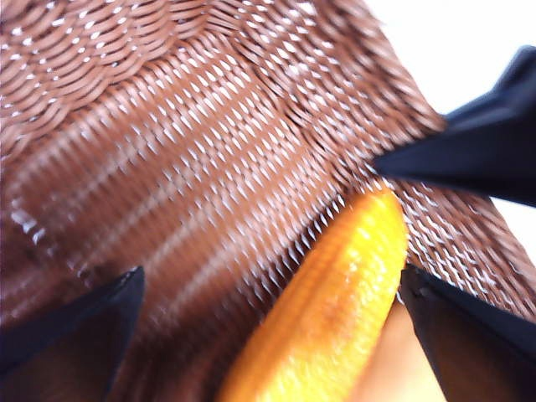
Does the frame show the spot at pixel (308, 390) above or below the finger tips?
below
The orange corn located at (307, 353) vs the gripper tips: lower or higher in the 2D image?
lower
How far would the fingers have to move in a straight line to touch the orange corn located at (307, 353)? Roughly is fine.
3cm
